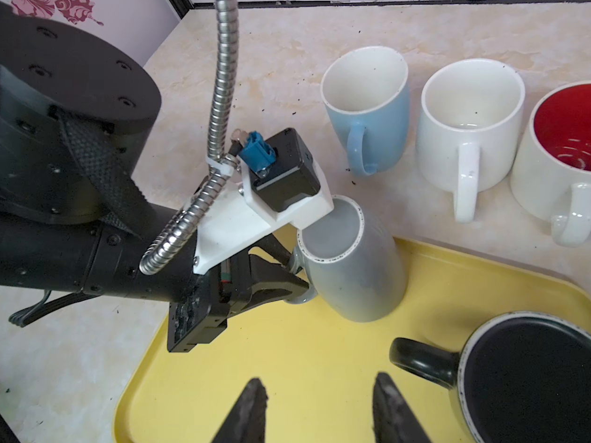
Operator: Is the white mug at pixel (472, 97) within 71 centimeters of the gripper's fingertips in a straight line?
A) No
B) Yes
Robot: B)
Operator: Please indicate whether the black handle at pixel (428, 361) is to the right or left of the gripper jaws in the image.
A) right
B) left
Robot: A)
Operator: To back off from the blue mug at pixel (365, 80), should the gripper slide right or left?
A) right
B) left
Robot: B)
Operator: The black handle is the target. Which way does the yellow tray at pixel (315, 356) have to move in the image to reach it, right or left?
A) left
B) right
Robot: B)
